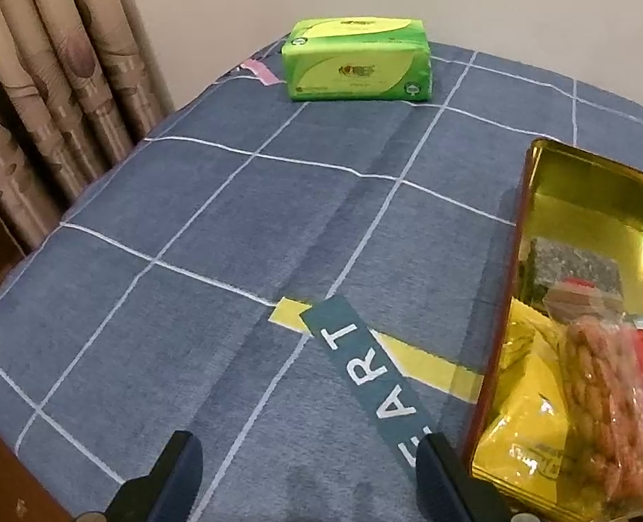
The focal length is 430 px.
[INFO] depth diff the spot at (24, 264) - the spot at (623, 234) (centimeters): 4.0
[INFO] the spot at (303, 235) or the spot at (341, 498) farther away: spot at (303, 235)
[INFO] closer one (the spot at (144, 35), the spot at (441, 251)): spot at (441, 251)
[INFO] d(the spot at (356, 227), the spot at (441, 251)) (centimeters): 5.6
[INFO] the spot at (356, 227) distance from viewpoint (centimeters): 27.5
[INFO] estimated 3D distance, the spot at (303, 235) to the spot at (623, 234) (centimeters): 23.3
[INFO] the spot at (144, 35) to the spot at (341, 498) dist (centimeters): 86.3
